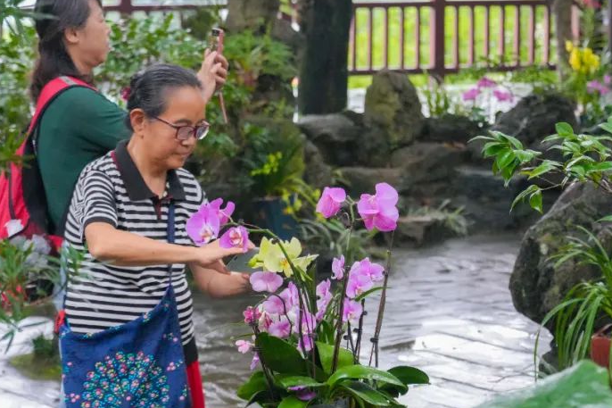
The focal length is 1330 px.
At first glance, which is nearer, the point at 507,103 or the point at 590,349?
the point at 590,349

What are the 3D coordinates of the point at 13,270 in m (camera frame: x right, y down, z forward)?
(-0.49, 0.11, 2.21)

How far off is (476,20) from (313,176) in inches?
475

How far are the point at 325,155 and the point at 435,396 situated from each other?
501 centimetres

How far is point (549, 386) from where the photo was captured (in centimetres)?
112

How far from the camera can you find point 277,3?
10.1 meters

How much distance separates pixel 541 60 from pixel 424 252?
414 inches

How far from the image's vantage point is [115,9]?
52.3 feet

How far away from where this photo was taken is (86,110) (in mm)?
3735

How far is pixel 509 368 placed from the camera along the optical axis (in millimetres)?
6100

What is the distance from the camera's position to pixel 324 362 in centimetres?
364

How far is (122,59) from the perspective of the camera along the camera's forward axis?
8200 mm

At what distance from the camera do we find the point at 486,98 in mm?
15187

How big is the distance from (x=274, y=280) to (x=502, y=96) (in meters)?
8.67

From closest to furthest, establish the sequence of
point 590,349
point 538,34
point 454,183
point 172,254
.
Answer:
point 172,254, point 590,349, point 454,183, point 538,34

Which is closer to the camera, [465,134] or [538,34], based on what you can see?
[465,134]

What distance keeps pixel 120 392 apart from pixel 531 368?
3223 millimetres

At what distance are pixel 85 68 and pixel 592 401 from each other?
118 inches

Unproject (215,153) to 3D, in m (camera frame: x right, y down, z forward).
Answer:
(-0.60, -0.33, 8.71)

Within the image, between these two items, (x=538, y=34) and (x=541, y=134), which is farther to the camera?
(x=538, y=34)

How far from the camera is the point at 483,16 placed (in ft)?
64.6

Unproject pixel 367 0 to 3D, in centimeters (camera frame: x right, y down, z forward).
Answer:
(82, -274, 1782)

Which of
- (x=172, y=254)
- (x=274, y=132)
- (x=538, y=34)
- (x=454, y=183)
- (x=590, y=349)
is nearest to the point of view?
(x=172, y=254)
